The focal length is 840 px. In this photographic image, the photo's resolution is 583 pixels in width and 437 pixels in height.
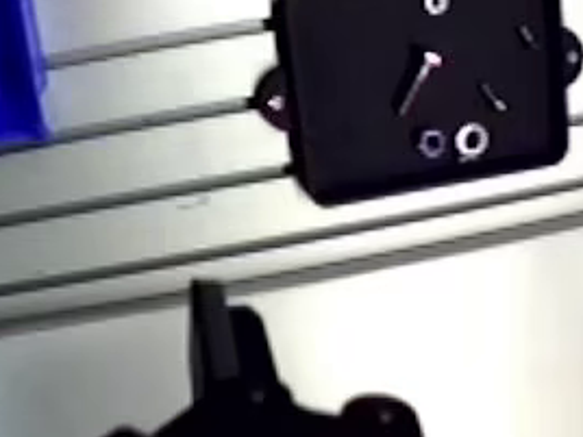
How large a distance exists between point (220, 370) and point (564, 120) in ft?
1.653

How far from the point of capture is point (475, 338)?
635 mm

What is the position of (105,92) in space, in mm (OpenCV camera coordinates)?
(-119, -82, 527)

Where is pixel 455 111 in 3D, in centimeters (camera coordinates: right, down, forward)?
(11.6, -7.3, 57.5)

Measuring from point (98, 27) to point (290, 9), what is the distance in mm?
123

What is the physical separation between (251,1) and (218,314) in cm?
40.9

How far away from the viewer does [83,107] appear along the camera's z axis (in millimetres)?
527

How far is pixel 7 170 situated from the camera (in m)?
0.529

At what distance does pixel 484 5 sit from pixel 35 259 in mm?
357

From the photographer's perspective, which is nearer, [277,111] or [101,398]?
[277,111]

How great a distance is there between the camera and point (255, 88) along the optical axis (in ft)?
1.789

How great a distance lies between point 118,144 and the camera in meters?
0.539

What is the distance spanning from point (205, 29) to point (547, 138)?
26.2 centimetres

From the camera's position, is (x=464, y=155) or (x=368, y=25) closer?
(x=368, y=25)

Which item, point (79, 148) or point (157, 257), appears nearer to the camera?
point (79, 148)

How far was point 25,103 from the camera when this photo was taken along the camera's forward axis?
50.2 centimetres

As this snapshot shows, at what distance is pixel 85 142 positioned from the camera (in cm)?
53.4

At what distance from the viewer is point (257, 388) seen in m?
0.124

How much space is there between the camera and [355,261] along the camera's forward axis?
60.1cm

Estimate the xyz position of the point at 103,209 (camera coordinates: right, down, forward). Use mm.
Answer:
(-127, -6, 555)

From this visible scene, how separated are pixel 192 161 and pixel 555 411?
1.241 feet
